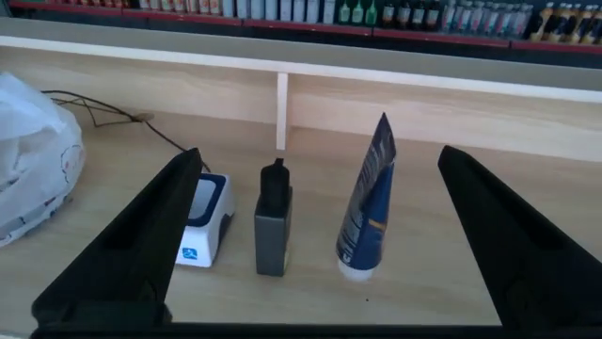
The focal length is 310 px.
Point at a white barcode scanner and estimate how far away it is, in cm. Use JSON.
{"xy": [203, 221], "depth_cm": 35.9}
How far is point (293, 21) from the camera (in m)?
1.859
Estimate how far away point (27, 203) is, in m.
0.374
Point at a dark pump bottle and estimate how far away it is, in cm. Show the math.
Position in the image: (273, 231)
Endpoints: (254, 215), (290, 218)
Apparent span = sqrt((290 - 254)^2 + (218 - 215)^2) = 36 px
Real span: about 3.6 cm
Depth = focal length * real span / apparent span = 310 * 3.6 / 36 = 31.0 cm
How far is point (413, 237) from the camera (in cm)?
38.3
